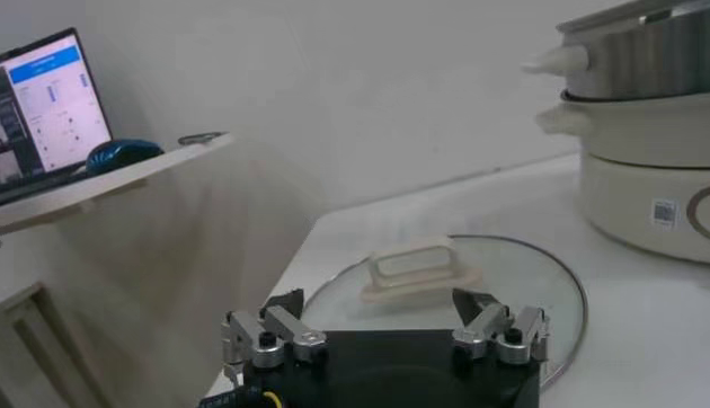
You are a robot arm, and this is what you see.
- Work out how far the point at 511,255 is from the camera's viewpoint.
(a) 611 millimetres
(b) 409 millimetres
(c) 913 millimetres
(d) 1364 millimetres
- b
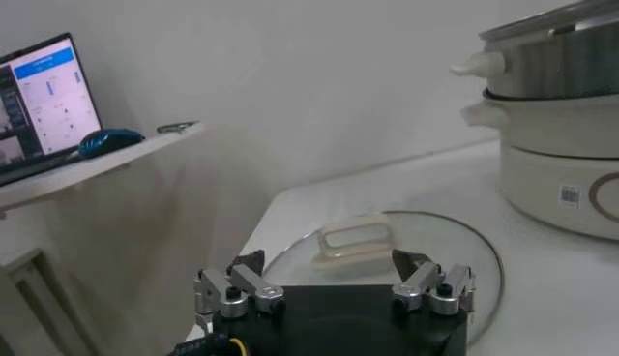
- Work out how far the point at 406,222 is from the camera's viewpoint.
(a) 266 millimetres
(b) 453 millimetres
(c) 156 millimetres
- b
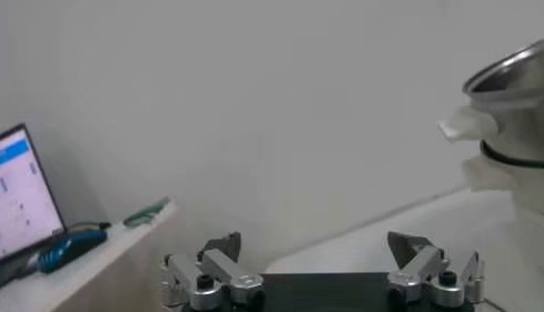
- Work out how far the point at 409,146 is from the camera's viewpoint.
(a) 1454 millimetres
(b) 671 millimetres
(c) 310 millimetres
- b
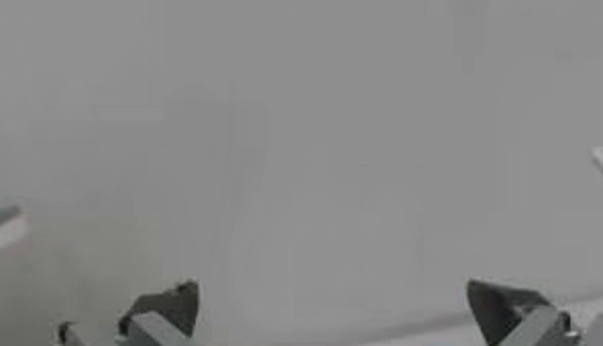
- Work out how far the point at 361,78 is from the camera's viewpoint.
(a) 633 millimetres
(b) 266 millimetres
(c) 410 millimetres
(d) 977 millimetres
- a
